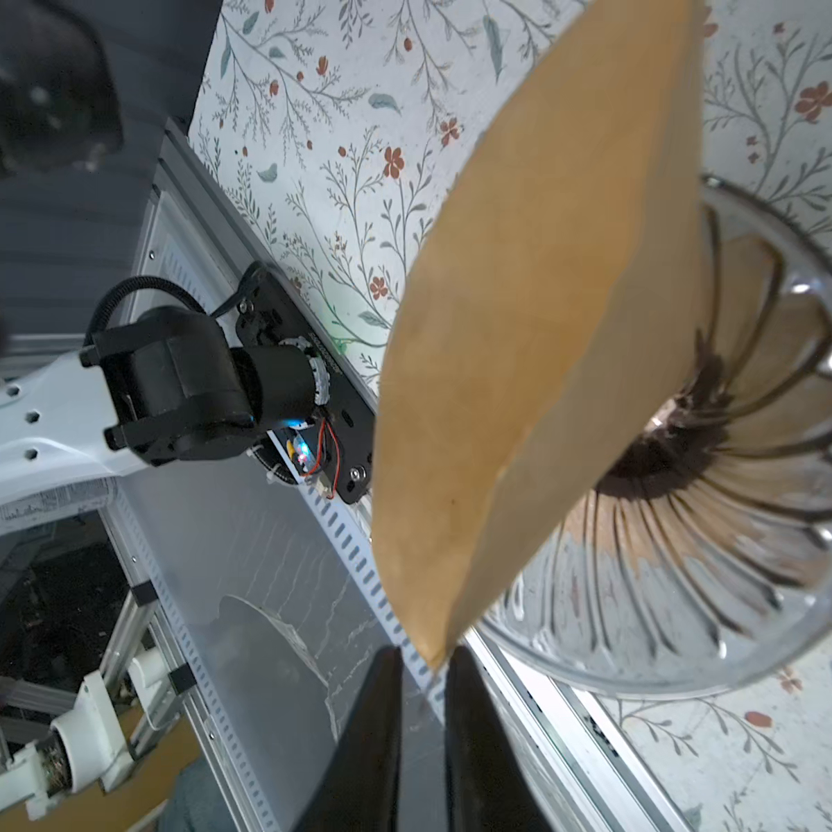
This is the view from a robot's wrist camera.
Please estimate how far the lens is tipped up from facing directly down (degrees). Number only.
39

